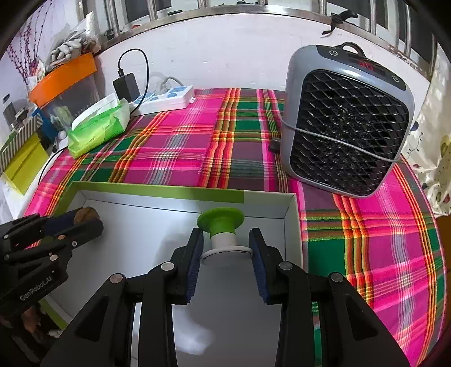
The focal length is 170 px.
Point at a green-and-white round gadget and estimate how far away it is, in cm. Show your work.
Location: (220, 222)
Edge pixels: (215, 208), (228, 264)
Size in the image = √((228 - 215)² + (264 - 208)²) = 57 px
Physical size ≈ 3.6 cm
Distance = focal length × physical size / size in the image = 170 × 3.6 / 57 = 10.7 cm
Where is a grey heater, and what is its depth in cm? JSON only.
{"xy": [348, 111], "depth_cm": 9.0}
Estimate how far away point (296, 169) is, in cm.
14.9
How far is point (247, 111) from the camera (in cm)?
27.6
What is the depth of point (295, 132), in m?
0.125
